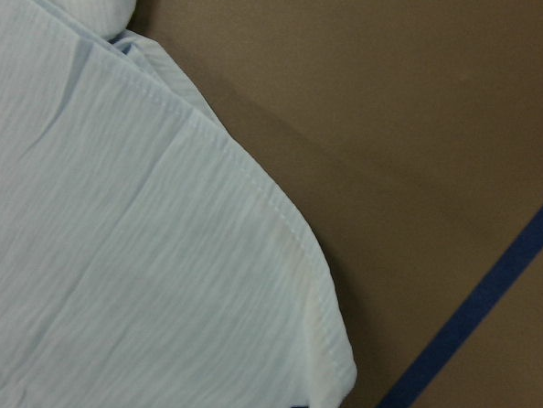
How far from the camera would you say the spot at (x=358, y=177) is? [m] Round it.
0.18

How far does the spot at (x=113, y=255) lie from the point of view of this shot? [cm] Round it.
20

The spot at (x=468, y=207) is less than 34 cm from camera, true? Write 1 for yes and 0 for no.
1

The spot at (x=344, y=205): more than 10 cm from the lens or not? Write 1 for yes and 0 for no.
1

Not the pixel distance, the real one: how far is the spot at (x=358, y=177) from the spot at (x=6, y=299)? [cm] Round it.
18

